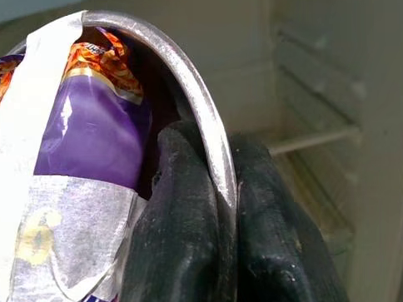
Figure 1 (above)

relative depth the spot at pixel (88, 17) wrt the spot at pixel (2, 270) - 1.0 inches
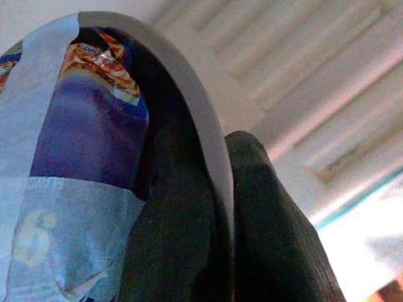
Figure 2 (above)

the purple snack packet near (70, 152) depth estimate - 3.6 inches
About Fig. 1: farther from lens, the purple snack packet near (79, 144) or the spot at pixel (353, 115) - the spot at pixel (353, 115)
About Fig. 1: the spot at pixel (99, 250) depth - 3.9 inches
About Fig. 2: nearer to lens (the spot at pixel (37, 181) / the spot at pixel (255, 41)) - the spot at pixel (37, 181)
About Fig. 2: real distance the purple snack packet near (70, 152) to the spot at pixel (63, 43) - 1.7 inches
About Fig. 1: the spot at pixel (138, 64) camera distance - 4.9 inches
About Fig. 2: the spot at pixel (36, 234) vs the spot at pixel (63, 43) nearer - the spot at pixel (36, 234)
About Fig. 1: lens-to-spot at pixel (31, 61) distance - 4.7 inches
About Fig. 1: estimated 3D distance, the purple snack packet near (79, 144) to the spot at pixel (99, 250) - 1.3 inches
